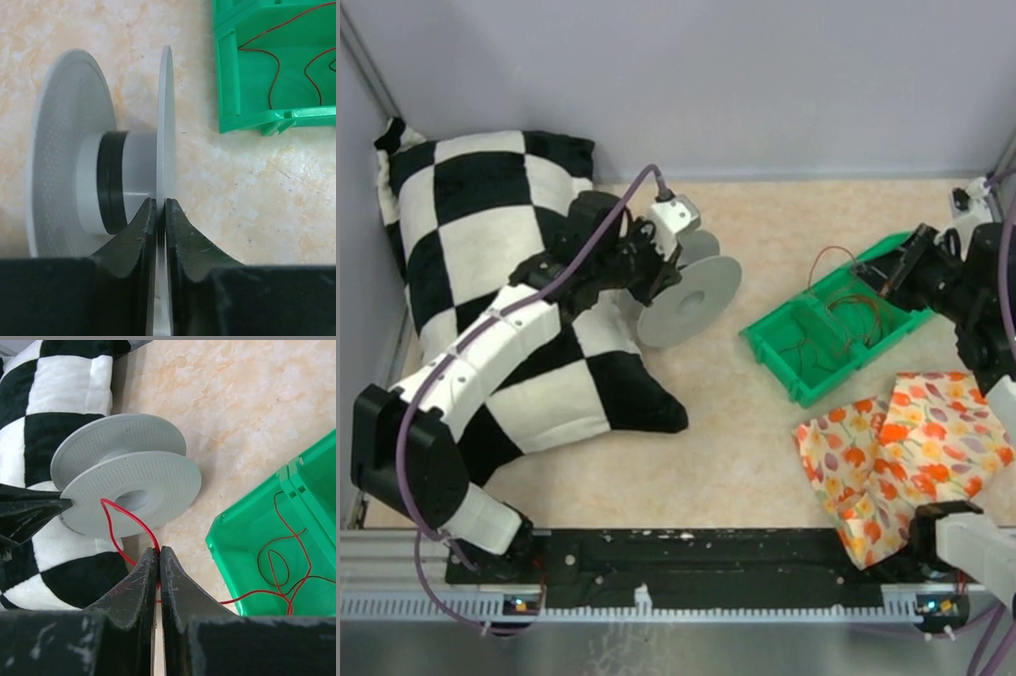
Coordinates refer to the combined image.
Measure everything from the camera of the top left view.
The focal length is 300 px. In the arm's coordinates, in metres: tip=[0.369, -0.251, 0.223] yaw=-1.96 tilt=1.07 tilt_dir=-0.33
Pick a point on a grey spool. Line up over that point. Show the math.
Grey spool: pixel (63, 162)
Where the gripper would land: (181, 219)
Error right in the image: about -0.056 m
Error up in the image: about 0.026 m
Image right, in the arm's axes = (cos(yaw), sin(yaw)) = (cos(-1.96), sin(-1.96)) = (-0.379, -0.925)
Image up, in the arm's axes = (-sin(yaw), cos(yaw)) = (0.925, -0.379)
Move = error right * image right + error up * image up = -0.056 * (-0.379, -0.925) + 0.026 * (0.925, -0.379) = (0.045, 0.042) m
New position = tip + move = (0.369, -0.251) + (0.045, 0.042) = (0.414, -0.209) m
Distance to move = sqrt(0.045^2 + 0.042^2) = 0.062 m
Lined up before the move (within 0.02 m)? 0.062 >= 0.02, so no
